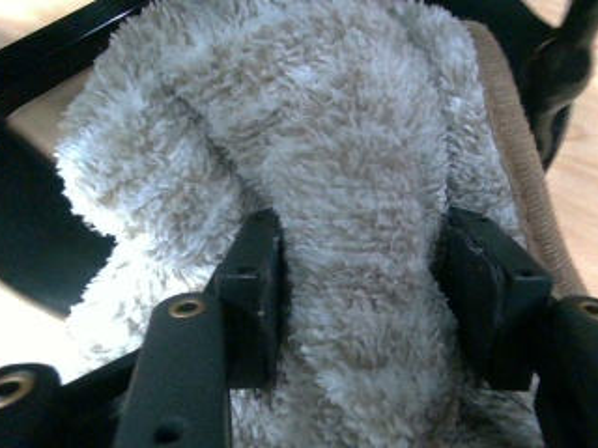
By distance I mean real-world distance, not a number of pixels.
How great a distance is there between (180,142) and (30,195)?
9.4 centimetres

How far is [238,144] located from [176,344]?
2.08 inches

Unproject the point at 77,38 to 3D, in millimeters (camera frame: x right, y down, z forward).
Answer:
(-110, -93, 208)

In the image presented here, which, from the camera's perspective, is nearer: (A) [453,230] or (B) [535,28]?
(A) [453,230]

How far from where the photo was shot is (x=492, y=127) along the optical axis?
9.9 centimetres

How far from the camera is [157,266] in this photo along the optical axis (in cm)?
10.0

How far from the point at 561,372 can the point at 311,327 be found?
0.044 meters

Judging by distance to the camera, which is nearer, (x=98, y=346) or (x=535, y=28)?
(x=98, y=346)

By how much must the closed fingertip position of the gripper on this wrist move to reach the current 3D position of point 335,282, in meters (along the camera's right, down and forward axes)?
(-0.008, 0.004, -0.027)

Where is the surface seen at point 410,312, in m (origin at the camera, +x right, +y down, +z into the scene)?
(0.023, 0.019, 0.084)

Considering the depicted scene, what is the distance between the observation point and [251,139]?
0.099 m

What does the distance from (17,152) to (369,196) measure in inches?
6.30

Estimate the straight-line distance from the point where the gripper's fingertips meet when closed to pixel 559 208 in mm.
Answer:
82

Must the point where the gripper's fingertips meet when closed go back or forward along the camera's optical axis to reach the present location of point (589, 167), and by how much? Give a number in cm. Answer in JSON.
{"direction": "forward", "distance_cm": 3.5}

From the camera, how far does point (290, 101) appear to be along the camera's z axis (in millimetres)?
97

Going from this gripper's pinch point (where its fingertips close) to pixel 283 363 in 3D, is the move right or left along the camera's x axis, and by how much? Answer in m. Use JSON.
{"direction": "left", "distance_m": 0.019}

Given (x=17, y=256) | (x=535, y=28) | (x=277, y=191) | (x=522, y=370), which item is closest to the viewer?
(x=522, y=370)

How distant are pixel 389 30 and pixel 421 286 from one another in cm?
6.3

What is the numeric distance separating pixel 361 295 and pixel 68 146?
0.081m

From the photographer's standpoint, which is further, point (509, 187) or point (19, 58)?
point (19, 58)

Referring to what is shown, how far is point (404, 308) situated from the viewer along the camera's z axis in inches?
3.29

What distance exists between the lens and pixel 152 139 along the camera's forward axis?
10.3 cm

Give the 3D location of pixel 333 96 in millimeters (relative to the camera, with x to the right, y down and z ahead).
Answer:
(8, -30, 94)

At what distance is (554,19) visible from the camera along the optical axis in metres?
0.201

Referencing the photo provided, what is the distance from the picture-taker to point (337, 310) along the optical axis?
8.3 cm

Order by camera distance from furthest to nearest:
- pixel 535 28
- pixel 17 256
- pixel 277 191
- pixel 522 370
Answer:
pixel 535 28
pixel 17 256
pixel 277 191
pixel 522 370

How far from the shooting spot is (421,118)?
9.5 centimetres
